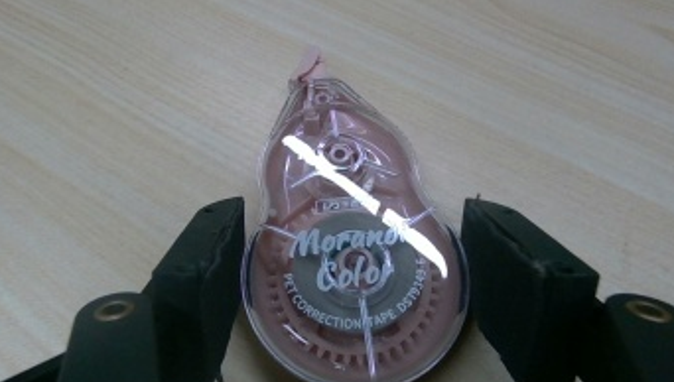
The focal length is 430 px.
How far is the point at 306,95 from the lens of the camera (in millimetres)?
99

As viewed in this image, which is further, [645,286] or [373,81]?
[373,81]

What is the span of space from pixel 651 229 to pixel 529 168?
35mm

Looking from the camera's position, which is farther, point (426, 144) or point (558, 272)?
point (426, 144)

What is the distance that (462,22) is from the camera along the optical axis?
153mm

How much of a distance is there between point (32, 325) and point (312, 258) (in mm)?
75

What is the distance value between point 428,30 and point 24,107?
135mm

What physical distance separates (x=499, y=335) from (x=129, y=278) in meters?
0.087

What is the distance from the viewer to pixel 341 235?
83 mm

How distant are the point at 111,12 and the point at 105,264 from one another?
9.6cm

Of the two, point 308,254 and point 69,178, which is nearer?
point 308,254

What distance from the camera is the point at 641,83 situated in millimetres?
142

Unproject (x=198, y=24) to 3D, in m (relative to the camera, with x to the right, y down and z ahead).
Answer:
(-0.049, -0.058, 0.149)

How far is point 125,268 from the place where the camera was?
10.7 centimetres

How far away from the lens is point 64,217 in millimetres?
113

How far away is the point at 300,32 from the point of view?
148mm

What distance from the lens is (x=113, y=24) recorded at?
0.148 m

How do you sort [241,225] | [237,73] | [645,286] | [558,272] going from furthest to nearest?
[237,73], [645,286], [241,225], [558,272]

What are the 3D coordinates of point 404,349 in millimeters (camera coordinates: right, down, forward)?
(12, 29, 78)

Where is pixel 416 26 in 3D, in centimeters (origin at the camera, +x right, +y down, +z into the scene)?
(2.8, -5.7, 15.1)

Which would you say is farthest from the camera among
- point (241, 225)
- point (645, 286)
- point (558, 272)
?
point (645, 286)

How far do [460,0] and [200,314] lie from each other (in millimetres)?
144

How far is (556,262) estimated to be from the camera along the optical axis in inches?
2.67
